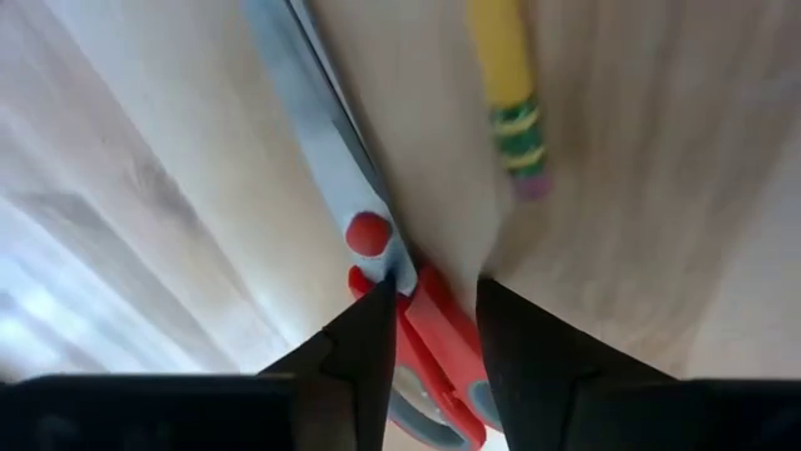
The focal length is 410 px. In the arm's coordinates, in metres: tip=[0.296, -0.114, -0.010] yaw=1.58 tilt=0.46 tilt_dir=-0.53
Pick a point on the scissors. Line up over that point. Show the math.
Scissors: at (376, 269)
Where the gripper would land: (441, 300)
Offset right in the image ≈ -0.018 m
Offset up in the image ≈ 0.007 m
Image right, in the arm's axes = (cos(yaw), sin(yaw)) = (cos(1.58), sin(1.58)) = (-0.009, 1.000)
Image up, in the arm's axes = (-sin(yaw), cos(yaw)) = (-1.000, -0.009)
Move = offset right × image right + offset up × image up = -0.018 × (-0.009, 1.000) + 0.007 × (-1.000, -0.009) = (-0.007, -0.018) m
New position = tip + move = (0.296, -0.114) + (-0.007, -0.018) = (0.289, -0.132) m
Length of the move = √((-0.007)² + (-0.018)²) = 0.019 m
Lined up before moving (within 0.02 m)? 0.019 < 0.02, so yes
